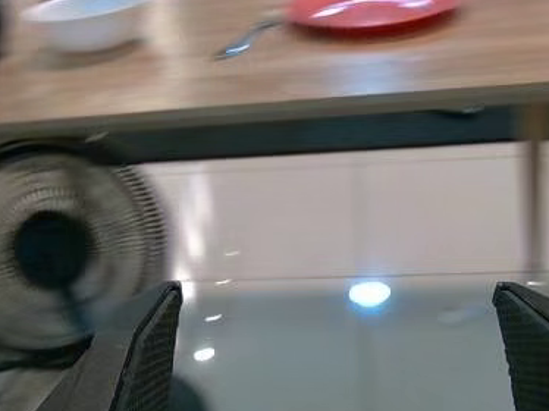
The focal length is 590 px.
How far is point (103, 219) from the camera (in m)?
0.770
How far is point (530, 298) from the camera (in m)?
0.099
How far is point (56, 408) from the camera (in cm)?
7.3
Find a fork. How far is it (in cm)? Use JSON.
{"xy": [248, 35], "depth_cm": 67.5}
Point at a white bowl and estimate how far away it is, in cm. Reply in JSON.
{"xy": [88, 18], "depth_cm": 66.5}
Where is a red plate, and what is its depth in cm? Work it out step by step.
Position in the image: (373, 6)
Endpoints: (286, 11), (458, 4)
Apparent size = sqrt((458 - 286)^2 + (11 - 4)^2) = 172 px
Physical size ≈ 18.9 cm
Depth = focal length * physical size / apparent size = 590 * 18.9 / 172 = 64.8 cm
